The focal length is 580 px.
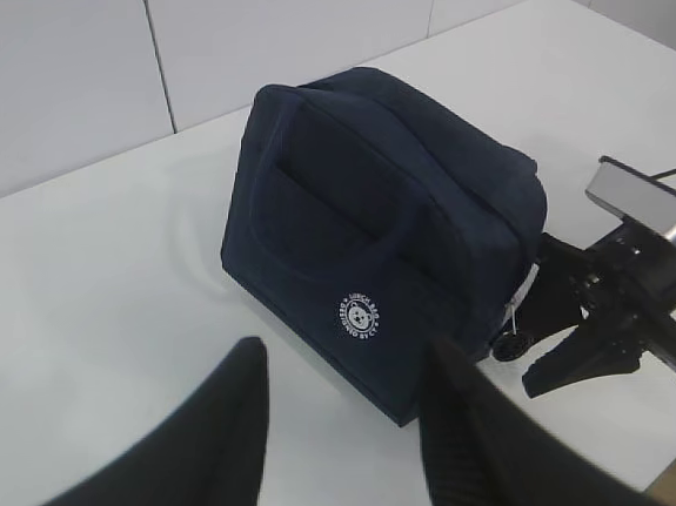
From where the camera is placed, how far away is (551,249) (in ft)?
1.309

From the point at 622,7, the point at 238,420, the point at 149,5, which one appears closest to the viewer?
the point at 238,420

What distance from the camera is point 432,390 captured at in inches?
4.14

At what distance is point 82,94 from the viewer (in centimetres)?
57.7

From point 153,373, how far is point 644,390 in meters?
0.401

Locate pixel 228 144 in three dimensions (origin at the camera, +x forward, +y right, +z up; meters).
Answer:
(0.670, -0.128, 0.126)

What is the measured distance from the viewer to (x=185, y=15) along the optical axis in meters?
0.585

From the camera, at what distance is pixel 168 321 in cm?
51.1

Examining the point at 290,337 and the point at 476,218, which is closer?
the point at 476,218

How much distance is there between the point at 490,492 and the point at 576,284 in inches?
13.71

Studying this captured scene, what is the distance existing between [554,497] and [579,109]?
0.752 meters

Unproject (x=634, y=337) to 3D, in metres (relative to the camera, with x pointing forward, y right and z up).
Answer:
(0.360, 0.180, -0.051)

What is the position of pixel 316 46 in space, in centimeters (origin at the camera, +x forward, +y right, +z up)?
(71.9, -2.7, 26.1)

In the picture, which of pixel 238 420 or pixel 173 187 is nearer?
pixel 238 420

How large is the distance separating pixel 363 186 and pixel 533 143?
0.385 metres

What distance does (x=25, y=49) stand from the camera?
1.692 ft

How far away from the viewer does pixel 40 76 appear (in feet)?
1.774

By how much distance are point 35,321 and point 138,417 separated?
0.139 meters

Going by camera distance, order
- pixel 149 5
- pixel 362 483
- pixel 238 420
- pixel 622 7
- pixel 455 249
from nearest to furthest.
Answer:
pixel 238 420 < pixel 455 249 < pixel 362 483 < pixel 149 5 < pixel 622 7

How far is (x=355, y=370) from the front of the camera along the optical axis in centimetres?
44.8

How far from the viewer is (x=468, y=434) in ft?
0.274

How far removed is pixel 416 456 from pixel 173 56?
18.11 inches

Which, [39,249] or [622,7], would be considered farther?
[622,7]
